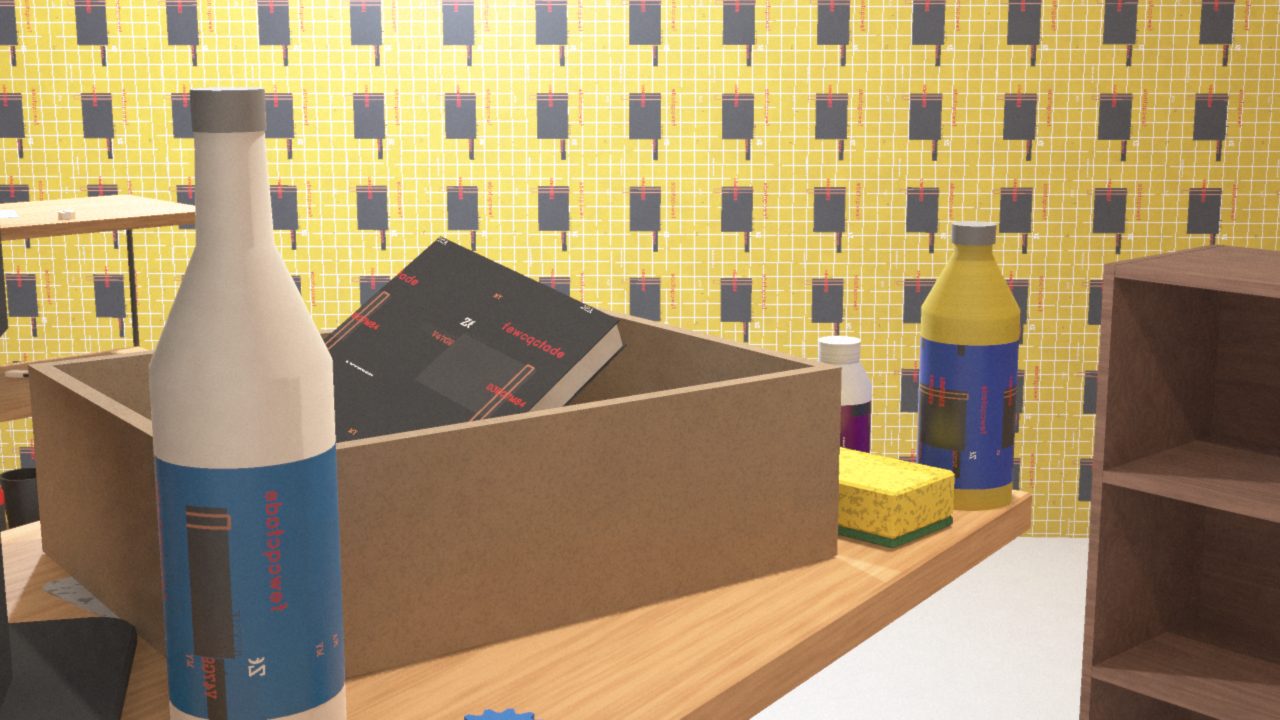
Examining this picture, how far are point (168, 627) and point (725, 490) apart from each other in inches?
14.42

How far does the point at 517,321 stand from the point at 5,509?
1558 mm

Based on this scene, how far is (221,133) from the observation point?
2.188ft

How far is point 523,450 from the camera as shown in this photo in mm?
878

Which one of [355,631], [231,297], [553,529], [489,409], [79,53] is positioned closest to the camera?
[231,297]

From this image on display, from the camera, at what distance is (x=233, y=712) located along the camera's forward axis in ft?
2.270

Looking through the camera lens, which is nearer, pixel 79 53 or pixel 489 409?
pixel 489 409

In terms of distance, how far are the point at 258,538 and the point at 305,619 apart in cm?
4.3

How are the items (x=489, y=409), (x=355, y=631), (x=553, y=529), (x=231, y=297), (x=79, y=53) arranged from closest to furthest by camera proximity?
(x=231, y=297), (x=355, y=631), (x=553, y=529), (x=489, y=409), (x=79, y=53)

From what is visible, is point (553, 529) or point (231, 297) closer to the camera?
point (231, 297)

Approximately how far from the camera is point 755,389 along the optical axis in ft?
3.172

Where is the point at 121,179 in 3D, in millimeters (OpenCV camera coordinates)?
(-1218, -424, 3874)

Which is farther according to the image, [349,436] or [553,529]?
[349,436]

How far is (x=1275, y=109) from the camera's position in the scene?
3.713 m

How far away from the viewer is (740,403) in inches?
37.87

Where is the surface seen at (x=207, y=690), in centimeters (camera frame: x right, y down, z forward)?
(-18.1, 13.9, 69.2)

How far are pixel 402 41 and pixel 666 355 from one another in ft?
9.186

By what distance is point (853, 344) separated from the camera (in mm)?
1163

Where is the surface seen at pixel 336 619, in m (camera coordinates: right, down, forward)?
(-0.132, 0.113, 0.716)

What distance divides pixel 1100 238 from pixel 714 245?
88.6cm

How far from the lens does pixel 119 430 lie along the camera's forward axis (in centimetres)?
88.2

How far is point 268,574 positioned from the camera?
68.3 cm

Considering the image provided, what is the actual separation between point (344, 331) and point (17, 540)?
253 millimetres
